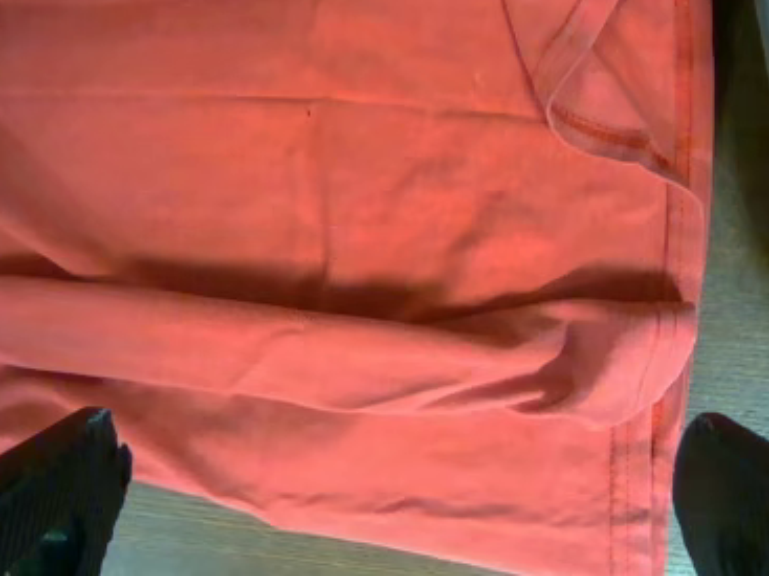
Question: right or left: gripper position relative to the T-shirt at pixel (x=233, y=174) in the photo?
Answer: Right

Question: After a forward step of 150 millimetres, would the gripper's fingertips sit beyond the T-shirt at pixel (x=233, y=174)?
Answer: Nope

